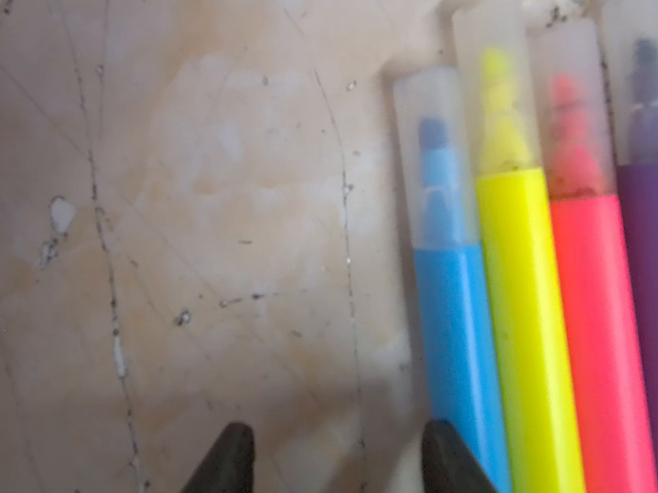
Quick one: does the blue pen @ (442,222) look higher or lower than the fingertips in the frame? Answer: Higher
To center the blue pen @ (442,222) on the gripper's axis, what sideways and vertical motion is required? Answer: 2.3 centimetres to the right / 3.8 centimetres up
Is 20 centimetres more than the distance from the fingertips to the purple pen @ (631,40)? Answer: Yes
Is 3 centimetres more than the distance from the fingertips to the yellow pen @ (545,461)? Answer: No
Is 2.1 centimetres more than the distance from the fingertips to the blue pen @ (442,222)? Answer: No
